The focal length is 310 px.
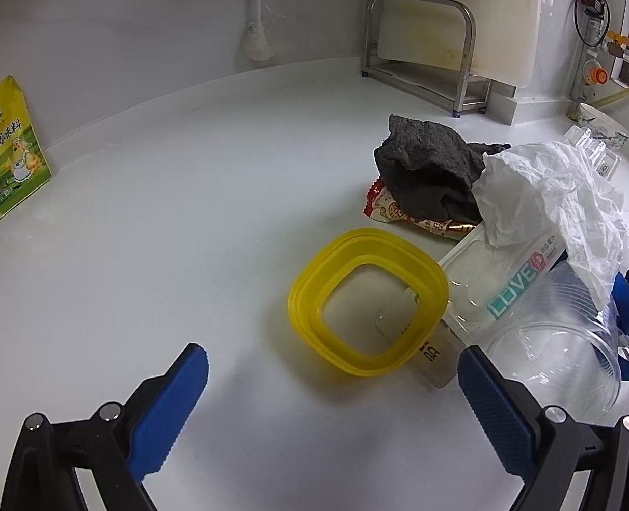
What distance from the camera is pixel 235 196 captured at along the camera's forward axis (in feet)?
0.819

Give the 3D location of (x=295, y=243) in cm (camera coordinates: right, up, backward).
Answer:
(-1.3, 0.8, -21.1)

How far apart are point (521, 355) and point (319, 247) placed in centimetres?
14.7

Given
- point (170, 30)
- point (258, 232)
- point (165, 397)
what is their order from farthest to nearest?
1. point (170, 30)
2. point (258, 232)
3. point (165, 397)

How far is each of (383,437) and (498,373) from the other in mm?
70

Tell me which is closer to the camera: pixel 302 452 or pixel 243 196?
pixel 302 452

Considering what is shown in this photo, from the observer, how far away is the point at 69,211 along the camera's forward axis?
0.256 metres

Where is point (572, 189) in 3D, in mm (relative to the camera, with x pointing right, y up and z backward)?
(119, 32, -106)

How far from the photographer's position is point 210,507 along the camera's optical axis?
0.332 feet

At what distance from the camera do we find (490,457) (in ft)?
0.362

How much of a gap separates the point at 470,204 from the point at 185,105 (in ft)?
1.330

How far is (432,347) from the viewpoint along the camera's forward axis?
0.147 meters

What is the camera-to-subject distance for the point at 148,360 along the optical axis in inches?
6.00

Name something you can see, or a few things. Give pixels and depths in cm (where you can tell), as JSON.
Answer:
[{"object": "red snack wrapper", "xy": [387, 211], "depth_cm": 21.2}, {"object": "dark grey cloth", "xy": [428, 172], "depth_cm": 17.0}, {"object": "yellow seasoning pouch", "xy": [8, 153]}, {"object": "steel rack", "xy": [422, 55], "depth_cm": 37.5}, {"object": "yellow plastic ring lid", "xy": [367, 307]}]

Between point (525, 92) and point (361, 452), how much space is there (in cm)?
53.1

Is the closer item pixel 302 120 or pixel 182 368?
pixel 182 368

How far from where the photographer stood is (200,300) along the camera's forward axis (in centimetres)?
18.0

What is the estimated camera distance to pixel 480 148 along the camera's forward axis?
19.3cm
